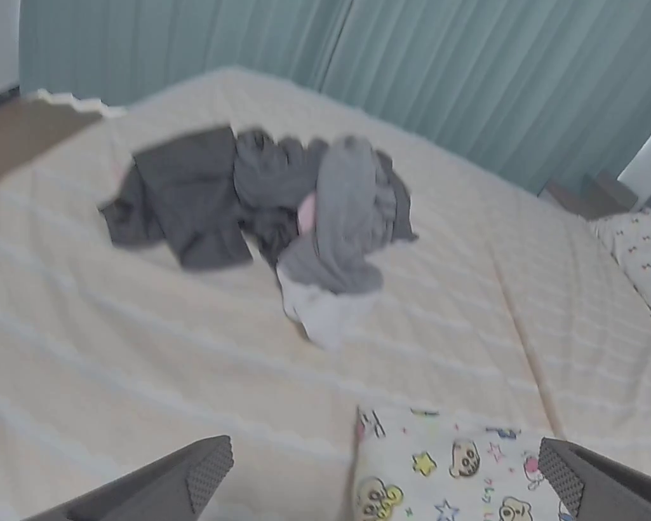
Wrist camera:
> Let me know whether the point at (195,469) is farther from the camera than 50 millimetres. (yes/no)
Yes.
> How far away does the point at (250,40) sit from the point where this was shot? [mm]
1273 millimetres.
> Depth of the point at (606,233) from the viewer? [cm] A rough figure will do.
108 centimetres.
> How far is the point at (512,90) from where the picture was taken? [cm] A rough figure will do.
126 centimetres.
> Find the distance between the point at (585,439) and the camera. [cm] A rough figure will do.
34 centimetres.
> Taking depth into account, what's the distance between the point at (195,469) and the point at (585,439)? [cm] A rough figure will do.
53 centimetres.
